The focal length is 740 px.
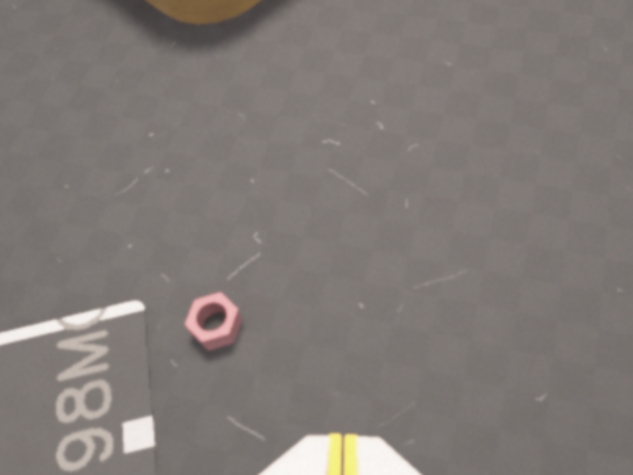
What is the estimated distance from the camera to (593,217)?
0.711ft

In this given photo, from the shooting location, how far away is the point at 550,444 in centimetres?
18.7

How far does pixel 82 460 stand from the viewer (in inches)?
7.85

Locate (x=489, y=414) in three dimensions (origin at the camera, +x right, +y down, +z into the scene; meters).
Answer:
(0.045, 0.045, 0.192)

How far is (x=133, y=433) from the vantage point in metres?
0.201

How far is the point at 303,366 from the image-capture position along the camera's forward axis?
0.205 m

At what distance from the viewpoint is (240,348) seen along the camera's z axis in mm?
210

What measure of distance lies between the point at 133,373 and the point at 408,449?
0.254ft

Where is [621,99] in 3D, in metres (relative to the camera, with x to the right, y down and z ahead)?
(0.100, -0.045, 0.237)

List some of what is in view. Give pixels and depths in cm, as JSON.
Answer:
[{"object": "nut", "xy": [207, 309], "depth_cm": 21.4}]

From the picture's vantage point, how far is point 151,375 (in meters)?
0.209

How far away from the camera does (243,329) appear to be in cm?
21.3

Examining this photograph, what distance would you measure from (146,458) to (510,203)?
12.5cm
